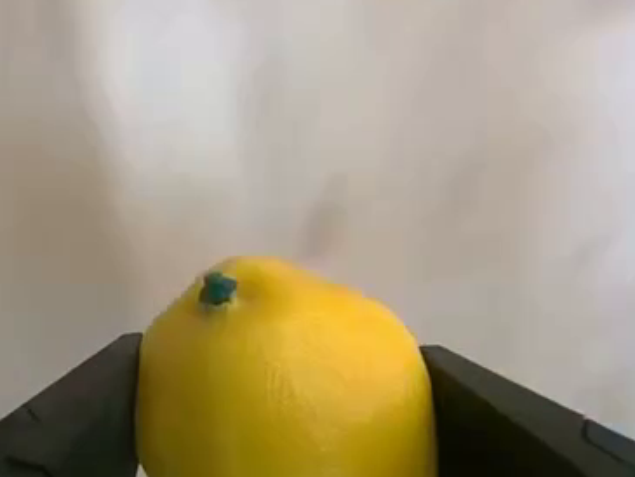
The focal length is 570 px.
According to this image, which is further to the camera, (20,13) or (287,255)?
(287,255)

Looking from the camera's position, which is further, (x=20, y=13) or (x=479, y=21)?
(x=479, y=21)

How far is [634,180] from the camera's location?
263 millimetres

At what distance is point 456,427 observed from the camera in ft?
0.31

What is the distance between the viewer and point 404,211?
0.715 ft

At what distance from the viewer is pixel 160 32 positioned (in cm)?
17.0

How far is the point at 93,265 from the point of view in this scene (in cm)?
17.4

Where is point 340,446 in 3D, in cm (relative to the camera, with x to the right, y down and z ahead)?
(0.3, 2.9, 8.0)

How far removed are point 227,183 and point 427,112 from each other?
0.259 feet

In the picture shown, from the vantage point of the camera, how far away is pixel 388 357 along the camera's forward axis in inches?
3.54

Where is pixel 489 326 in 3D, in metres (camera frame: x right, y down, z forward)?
(0.071, 0.037, 0.245)

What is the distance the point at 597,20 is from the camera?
0.24 m

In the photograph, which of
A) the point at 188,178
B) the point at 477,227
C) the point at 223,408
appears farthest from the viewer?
the point at 477,227

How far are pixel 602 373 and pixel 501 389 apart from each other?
8.65 inches

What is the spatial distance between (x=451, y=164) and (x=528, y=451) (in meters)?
0.16

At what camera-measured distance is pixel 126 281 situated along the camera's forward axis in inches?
7.05

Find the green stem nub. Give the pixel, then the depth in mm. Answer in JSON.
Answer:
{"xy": [221, 289], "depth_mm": 88}

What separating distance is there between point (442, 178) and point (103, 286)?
130 mm
